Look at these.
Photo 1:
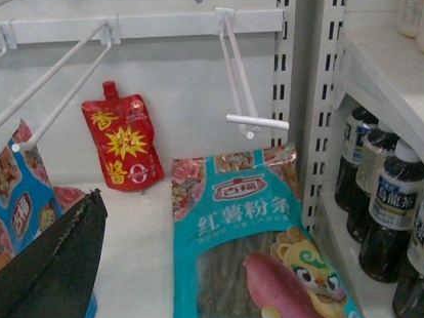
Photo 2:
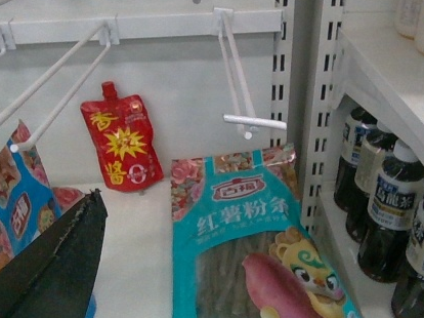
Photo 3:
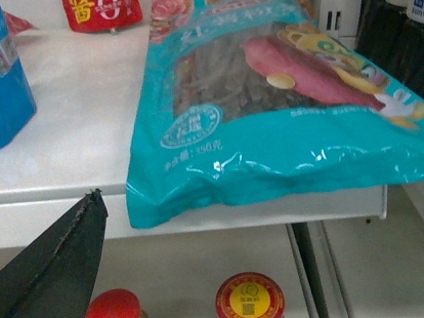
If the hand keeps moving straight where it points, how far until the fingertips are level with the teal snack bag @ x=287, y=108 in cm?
15.2 centimeters
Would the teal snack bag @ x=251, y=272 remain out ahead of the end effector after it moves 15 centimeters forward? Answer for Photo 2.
Yes
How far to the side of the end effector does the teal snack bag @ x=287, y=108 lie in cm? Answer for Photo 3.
2.5 centimeters to the right
